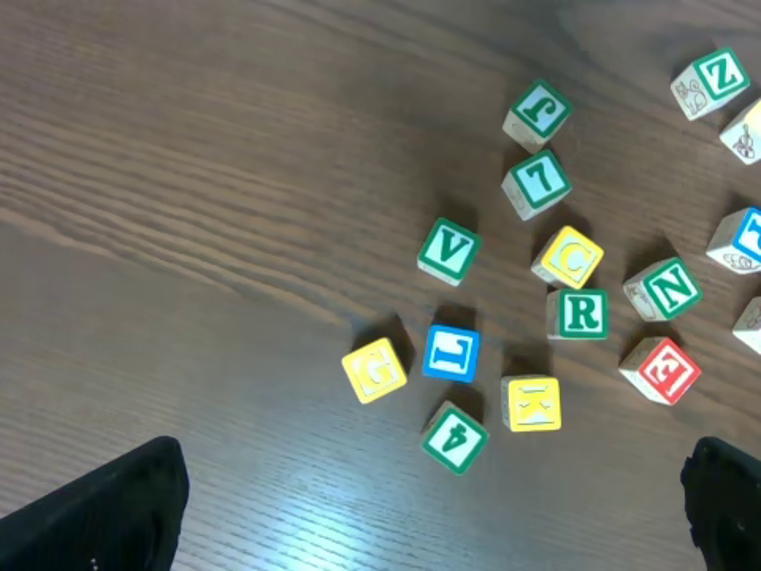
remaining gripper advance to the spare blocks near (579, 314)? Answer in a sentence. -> Moving straight along its axis, the tool tip reaches the level of the spare blocks near (579, 314) after 20.2 centimetres.
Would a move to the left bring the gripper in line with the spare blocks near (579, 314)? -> no
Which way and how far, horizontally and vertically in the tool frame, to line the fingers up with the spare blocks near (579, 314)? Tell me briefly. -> Shift 9.0 centimetres to the right and 8.0 centimetres down.
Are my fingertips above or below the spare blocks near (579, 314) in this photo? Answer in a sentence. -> In the photo, the fingertips are below the spare blocks near (579, 314).
